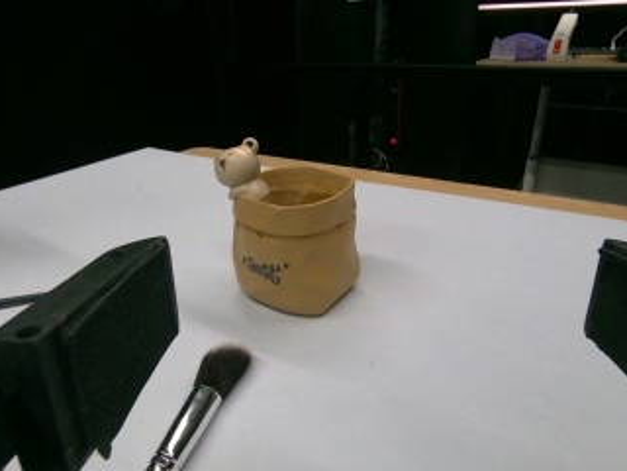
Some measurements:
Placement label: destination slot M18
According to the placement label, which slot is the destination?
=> Slot M18
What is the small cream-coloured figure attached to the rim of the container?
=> A bear figurine
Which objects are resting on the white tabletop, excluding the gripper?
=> A sack-shaped pot and a brush
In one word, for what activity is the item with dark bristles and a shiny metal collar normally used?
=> Makeup
Which is nearer to us in this shot, the makeup brush at (x=206, y=391) or the pot at (x=294, y=244)? Return JSON.
=> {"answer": "makeup brush"}
